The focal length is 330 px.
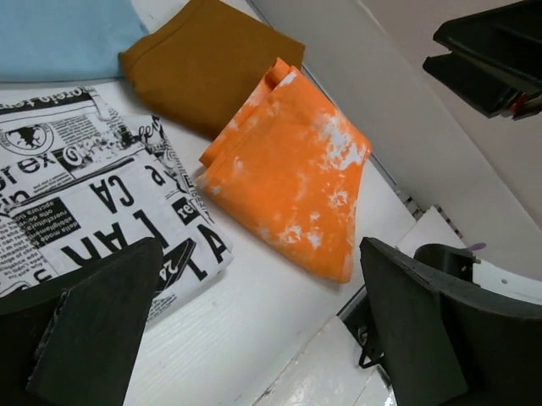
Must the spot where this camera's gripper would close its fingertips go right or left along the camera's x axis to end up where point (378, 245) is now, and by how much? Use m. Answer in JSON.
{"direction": "right", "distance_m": 0.047}

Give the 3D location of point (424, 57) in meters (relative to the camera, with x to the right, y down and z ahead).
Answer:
(0.285, -0.283, 0.619)

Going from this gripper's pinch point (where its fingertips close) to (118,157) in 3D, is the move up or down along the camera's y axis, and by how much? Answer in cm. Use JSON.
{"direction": "up", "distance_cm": 7.5}

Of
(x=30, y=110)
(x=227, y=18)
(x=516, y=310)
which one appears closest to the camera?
(x=516, y=310)

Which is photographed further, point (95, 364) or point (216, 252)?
point (216, 252)

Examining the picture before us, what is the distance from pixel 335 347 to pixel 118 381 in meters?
0.39

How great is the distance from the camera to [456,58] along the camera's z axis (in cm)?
30.8

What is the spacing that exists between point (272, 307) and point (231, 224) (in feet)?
0.41

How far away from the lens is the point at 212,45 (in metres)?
0.54

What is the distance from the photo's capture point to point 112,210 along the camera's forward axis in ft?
1.18

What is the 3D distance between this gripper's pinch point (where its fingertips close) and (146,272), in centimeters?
4.9

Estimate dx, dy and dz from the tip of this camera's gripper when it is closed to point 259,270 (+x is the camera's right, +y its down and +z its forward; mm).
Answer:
(-13, 69, 301)

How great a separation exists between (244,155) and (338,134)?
17.6 cm

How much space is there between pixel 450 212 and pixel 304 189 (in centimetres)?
39.8

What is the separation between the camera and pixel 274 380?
0.39m

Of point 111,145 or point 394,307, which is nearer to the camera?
point 394,307

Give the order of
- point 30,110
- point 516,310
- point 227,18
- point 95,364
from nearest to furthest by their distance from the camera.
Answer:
point 516,310, point 95,364, point 30,110, point 227,18

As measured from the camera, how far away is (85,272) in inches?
3.94

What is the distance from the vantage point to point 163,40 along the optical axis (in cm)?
49.9

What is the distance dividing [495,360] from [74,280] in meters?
0.10

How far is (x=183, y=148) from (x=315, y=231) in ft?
0.74

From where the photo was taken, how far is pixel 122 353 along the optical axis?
11.2 centimetres

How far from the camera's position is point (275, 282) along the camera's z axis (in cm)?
45.4

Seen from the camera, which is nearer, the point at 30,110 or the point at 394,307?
the point at 394,307

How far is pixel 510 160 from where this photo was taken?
23.66 inches

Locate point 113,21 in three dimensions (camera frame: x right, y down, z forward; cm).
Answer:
(-23.4, -27.4, 48.2)

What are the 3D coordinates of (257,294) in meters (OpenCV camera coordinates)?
(-0.020, 0.114, 0.432)
